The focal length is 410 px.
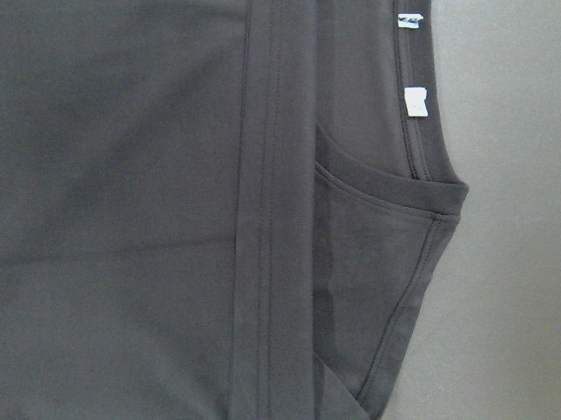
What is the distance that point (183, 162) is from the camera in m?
0.249

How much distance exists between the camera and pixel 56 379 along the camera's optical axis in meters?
0.233

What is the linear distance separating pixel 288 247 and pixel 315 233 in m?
0.018

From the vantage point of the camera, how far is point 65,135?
25.1cm

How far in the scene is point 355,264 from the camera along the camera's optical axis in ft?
0.784

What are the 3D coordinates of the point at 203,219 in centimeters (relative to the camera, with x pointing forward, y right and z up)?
(24.5, -4.7, -0.6)

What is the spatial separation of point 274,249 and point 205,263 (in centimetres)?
4.2

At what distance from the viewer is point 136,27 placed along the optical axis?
25.6 cm

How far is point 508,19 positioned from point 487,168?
99 millimetres

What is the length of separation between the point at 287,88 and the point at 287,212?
0.077 m

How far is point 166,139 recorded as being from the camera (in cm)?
25.0

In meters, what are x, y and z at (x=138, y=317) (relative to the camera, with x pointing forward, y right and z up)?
(0.238, -0.084, -0.064)

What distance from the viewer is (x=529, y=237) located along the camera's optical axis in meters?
0.240

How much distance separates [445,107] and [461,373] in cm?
15.9

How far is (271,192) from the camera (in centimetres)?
24.4

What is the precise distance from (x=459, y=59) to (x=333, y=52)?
8.0 cm

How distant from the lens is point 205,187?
24.7cm

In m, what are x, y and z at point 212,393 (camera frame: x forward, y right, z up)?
(0.231, -0.039, -0.106)
